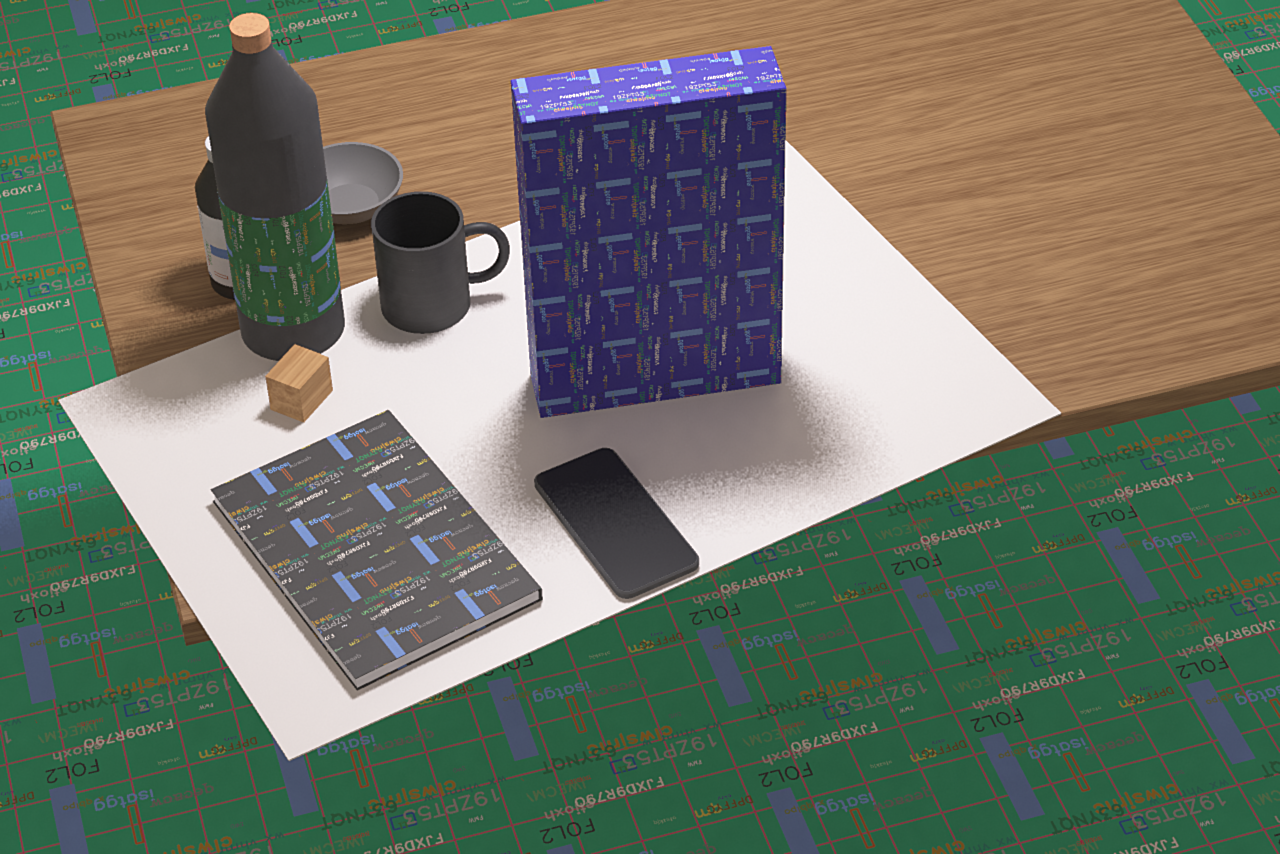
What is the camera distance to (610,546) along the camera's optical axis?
2188 mm

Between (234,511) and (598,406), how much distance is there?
1.009 ft

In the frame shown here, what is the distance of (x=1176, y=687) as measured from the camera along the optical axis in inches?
117.80

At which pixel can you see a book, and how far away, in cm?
(375, 548), 218.4 cm

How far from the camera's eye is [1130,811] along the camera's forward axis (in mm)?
2877

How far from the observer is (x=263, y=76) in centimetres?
218.4

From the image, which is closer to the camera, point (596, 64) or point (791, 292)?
point (791, 292)

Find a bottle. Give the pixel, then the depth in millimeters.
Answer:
(274, 198), 2237 millimeters

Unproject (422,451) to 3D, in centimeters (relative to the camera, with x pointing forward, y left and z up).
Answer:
(225.9, 17.3, -1.9)

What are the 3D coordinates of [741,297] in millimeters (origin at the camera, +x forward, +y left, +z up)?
(2251, -80, 103)

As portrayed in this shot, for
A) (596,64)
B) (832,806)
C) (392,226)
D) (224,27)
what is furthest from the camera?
(224,27)

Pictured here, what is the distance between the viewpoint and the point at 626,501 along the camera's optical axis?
2.22 metres

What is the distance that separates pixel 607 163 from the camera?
2132mm

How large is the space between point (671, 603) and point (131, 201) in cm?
85.0

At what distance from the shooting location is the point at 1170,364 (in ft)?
7.66

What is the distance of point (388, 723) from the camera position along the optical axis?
298.1 centimetres

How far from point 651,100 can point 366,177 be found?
483 millimetres

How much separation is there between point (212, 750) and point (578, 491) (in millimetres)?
877

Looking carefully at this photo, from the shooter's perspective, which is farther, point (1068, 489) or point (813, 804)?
point (1068, 489)
